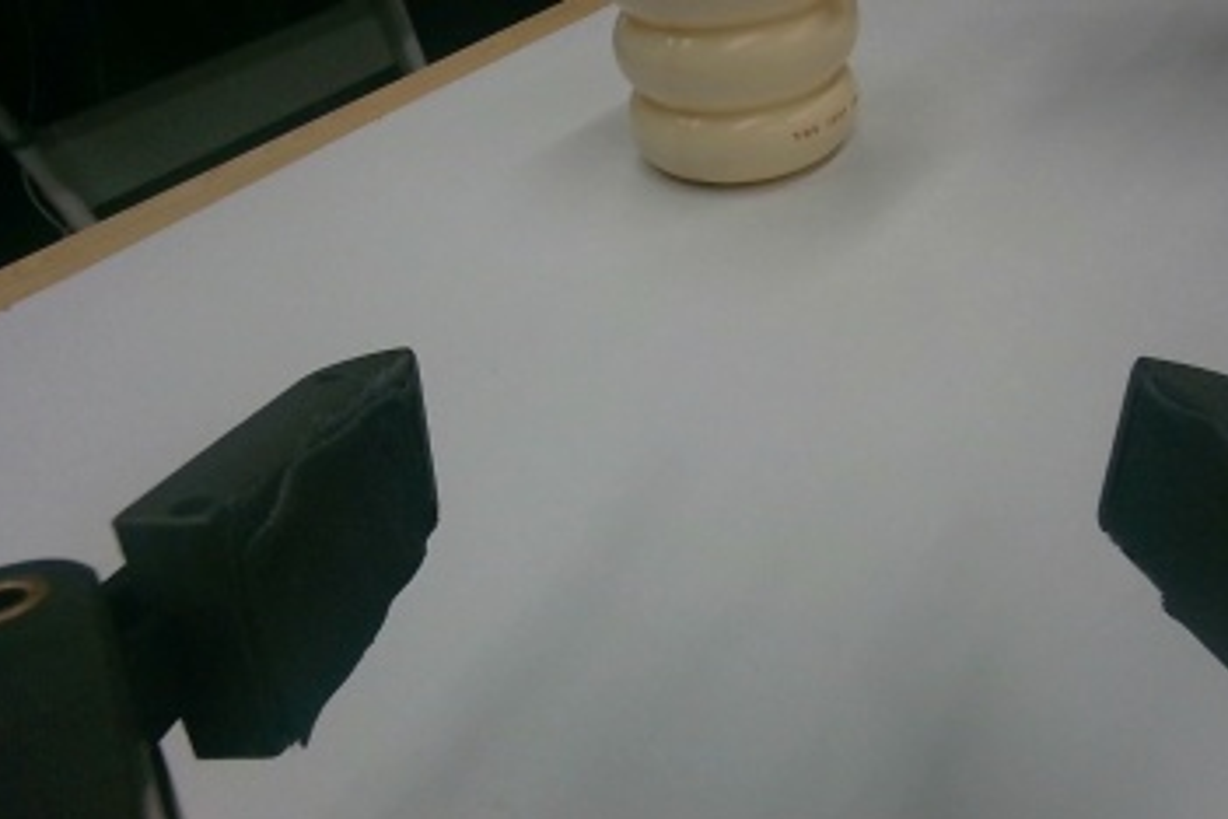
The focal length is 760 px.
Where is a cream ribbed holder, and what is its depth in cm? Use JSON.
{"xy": [732, 61], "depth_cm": 28.8}
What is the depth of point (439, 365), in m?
0.269
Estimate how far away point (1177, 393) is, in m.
0.080
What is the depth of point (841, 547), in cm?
19.5
